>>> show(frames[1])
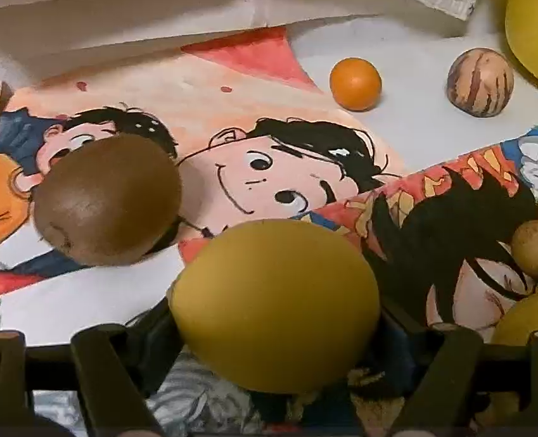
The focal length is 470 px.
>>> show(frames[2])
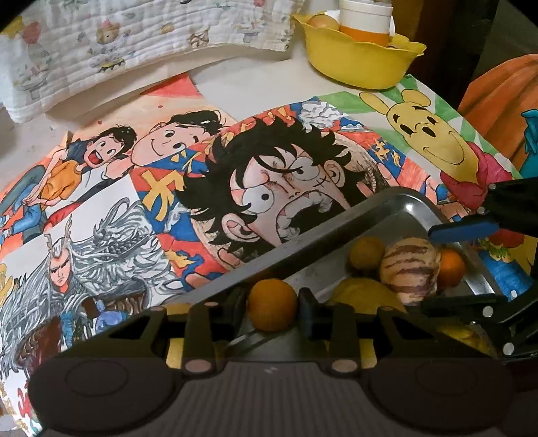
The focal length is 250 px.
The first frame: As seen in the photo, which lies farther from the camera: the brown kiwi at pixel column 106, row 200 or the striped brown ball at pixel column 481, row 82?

The striped brown ball is the farther one.

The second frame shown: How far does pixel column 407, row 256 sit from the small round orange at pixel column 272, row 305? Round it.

I'd say 4 in.

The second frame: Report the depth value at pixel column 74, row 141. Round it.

Depth: 10 in.

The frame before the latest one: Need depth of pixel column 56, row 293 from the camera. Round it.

Depth: 7 in.

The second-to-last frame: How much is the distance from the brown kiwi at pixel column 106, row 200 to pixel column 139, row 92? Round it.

About 5 in.

